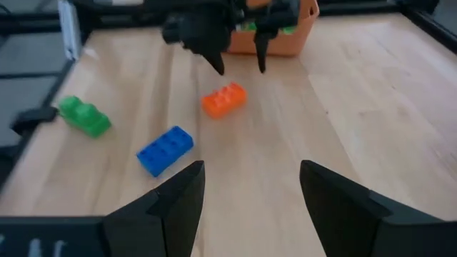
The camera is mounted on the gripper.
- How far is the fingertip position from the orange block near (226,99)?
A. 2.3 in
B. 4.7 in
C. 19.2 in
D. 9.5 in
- D. 9.5 in
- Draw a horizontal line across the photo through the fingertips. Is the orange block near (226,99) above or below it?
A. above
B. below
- A. above
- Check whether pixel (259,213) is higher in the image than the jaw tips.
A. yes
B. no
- B. no
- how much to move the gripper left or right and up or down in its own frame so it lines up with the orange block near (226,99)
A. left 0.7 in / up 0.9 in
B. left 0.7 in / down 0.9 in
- B. left 0.7 in / down 0.9 in
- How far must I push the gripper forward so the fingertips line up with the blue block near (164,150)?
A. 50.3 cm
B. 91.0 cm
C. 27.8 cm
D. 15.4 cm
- D. 15.4 cm
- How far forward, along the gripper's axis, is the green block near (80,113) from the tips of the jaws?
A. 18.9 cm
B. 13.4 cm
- A. 18.9 cm
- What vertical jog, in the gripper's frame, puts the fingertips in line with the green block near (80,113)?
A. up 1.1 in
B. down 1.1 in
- B. down 1.1 in
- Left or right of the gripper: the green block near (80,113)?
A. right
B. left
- B. left
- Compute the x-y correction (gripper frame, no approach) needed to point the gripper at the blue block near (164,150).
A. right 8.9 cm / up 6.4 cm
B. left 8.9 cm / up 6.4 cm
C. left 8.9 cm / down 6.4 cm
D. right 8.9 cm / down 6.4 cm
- C. left 8.9 cm / down 6.4 cm
